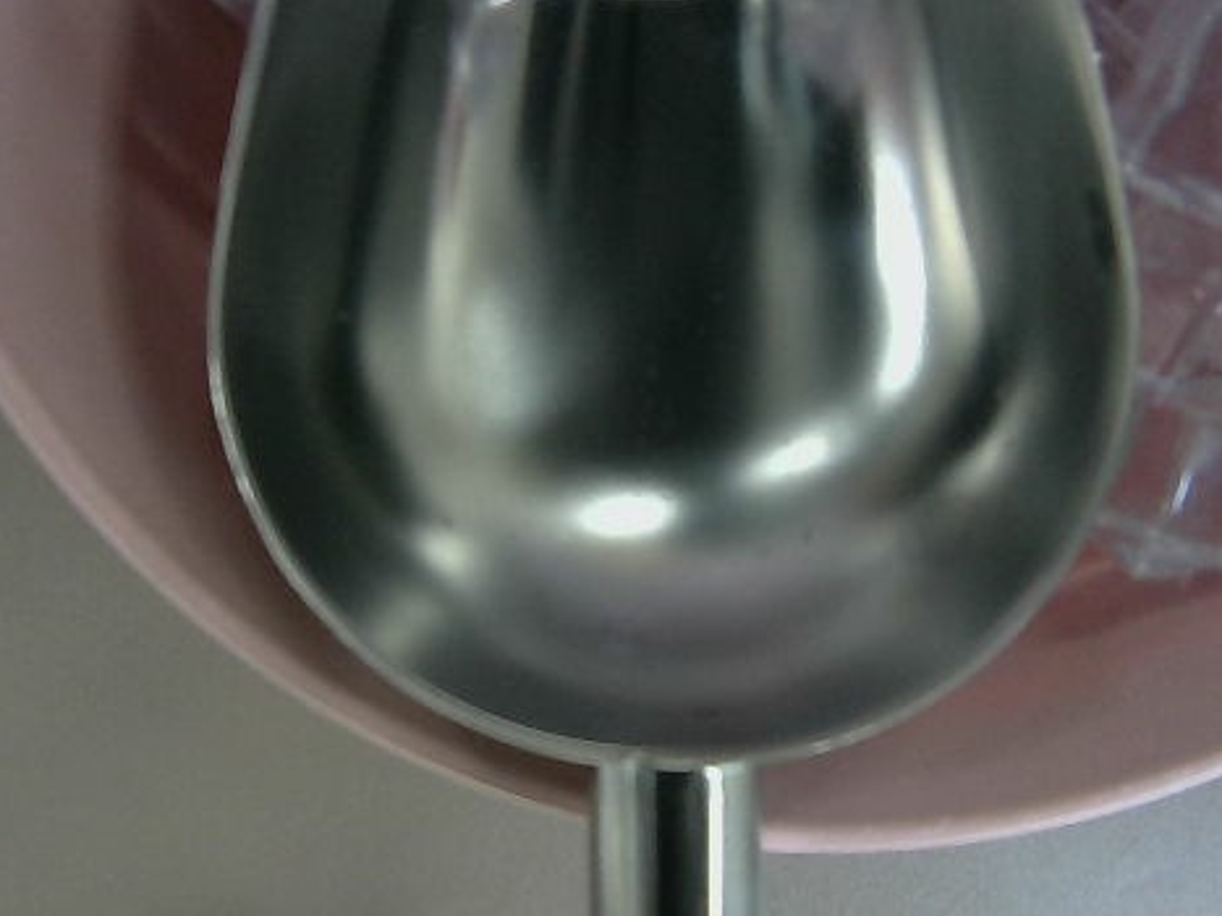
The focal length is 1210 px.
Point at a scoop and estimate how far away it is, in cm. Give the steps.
Pixel: (671, 352)
Edge pixels: (267, 542), (1124, 415)
Span in the image = sqrt((1124 - 267)^2 + (542 - 415)^2) = 866 px
Actual span ≈ 9.2 cm
Distance from the camera = focal length * actual span / span in the image = 1210 * 9.2 / 866 = 12.9 cm
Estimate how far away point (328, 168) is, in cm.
13.6
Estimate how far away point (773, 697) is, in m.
0.12
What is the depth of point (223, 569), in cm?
14.5
